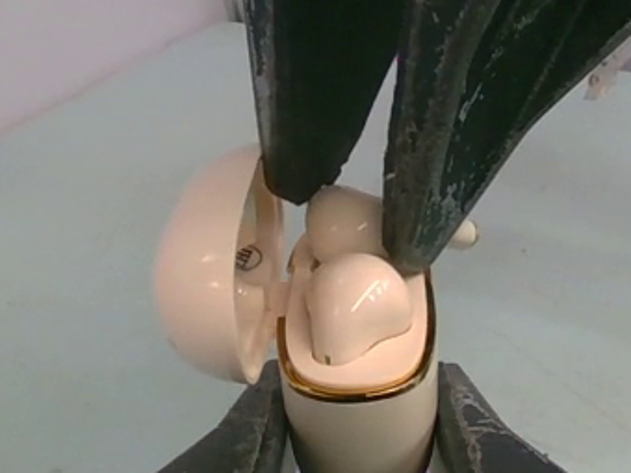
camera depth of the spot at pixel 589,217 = 51.8 cm
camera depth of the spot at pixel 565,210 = 53.0 cm
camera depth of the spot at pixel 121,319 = 50.3 cm
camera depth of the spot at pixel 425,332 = 11.0 cm
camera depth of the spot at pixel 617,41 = 11.6 cm
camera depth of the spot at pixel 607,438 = 36.4 cm
